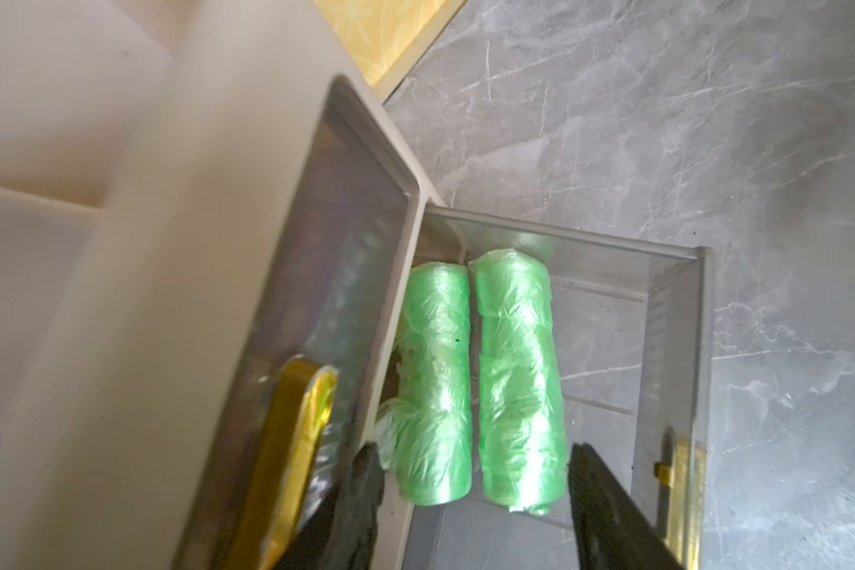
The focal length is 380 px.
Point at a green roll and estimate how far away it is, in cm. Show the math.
Location: (524, 438)
Endpoints: (479, 383), (559, 380)
Size in the image = √((559 − 479)² + (383 − 380)²) = 80 px
True size ≈ 3.7 cm
Depth = focal length × true size ÷ size in the image = 380 × 3.7 ÷ 80 = 17.6 cm
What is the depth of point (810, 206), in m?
0.270
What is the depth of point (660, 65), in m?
0.325
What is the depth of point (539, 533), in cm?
25.2
